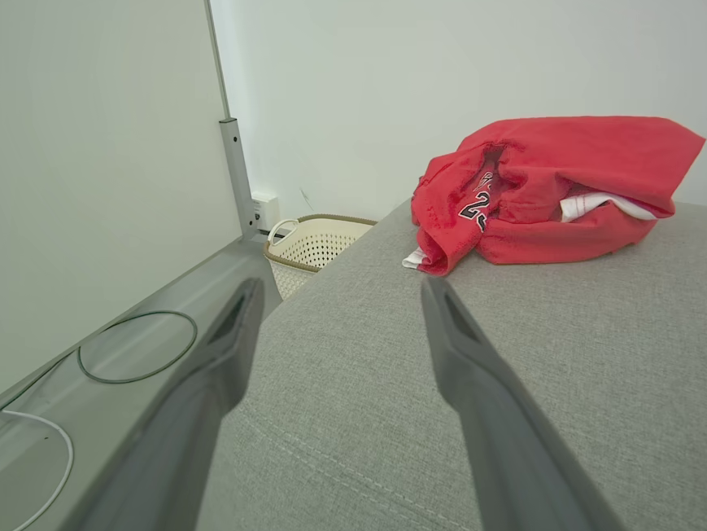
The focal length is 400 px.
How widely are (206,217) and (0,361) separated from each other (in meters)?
0.441

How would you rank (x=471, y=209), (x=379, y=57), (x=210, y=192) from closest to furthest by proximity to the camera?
(x=471, y=209) → (x=379, y=57) → (x=210, y=192)

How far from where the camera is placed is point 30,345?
0.617 metres

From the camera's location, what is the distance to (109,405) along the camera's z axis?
2.164 ft

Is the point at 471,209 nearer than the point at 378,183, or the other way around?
the point at 471,209

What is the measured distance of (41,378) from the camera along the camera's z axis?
72.0 centimetres

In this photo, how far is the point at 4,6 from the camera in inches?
19.22

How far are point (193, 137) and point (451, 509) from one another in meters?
0.804

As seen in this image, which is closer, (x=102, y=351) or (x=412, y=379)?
(x=412, y=379)

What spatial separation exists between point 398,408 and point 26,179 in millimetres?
647

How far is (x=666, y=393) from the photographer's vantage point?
22.3 cm

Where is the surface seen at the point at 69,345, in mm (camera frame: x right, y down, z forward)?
(-498, 142, 673)

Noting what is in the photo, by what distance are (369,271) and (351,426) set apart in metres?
0.157

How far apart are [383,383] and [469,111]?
0.573 meters

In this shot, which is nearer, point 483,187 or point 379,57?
point 483,187

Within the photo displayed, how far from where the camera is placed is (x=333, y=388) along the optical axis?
260mm

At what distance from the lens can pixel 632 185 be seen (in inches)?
11.38

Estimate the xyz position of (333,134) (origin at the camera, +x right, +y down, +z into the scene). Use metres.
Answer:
(-0.044, -0.277, 0.834)

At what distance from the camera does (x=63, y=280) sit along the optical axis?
642mm

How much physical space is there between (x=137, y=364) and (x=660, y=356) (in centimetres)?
77.1

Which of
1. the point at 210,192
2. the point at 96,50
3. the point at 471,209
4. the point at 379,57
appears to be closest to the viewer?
the point at 471,209

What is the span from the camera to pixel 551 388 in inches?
9.33

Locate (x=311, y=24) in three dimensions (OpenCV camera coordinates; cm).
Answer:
(-8.3, -47.2, 75.3)
